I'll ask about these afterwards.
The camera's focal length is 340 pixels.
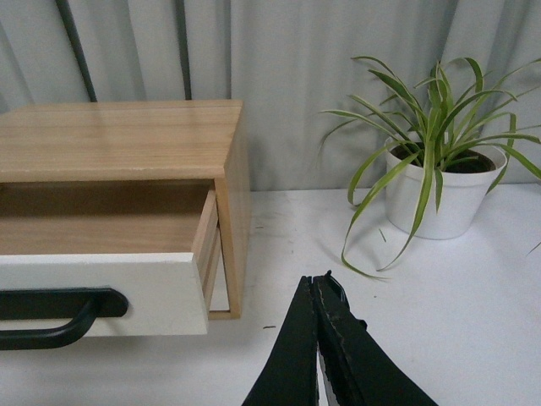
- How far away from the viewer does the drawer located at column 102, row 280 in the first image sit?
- I'd say 9.0 inches.
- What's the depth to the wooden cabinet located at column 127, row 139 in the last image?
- That's 15.1 inches.
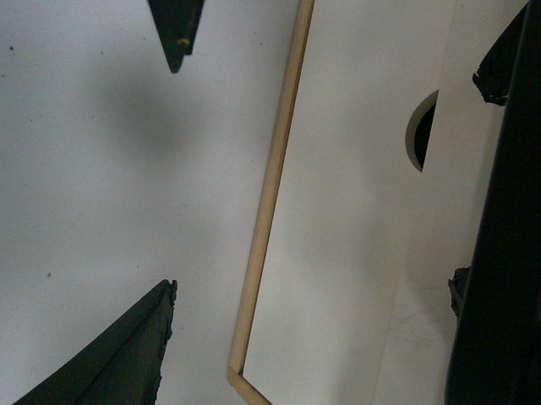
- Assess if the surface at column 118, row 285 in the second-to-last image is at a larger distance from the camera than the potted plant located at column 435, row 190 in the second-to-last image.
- no
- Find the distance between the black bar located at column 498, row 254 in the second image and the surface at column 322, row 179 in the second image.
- 5.1 inches
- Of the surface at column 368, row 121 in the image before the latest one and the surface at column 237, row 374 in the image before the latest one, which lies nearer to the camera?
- Looks like the surface at column 237, row 374 in the image before the latest one.
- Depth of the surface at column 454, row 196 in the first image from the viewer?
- Looks like 19.7 inches.
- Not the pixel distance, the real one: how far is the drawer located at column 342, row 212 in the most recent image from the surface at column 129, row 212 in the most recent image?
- Around 4.4 inches.
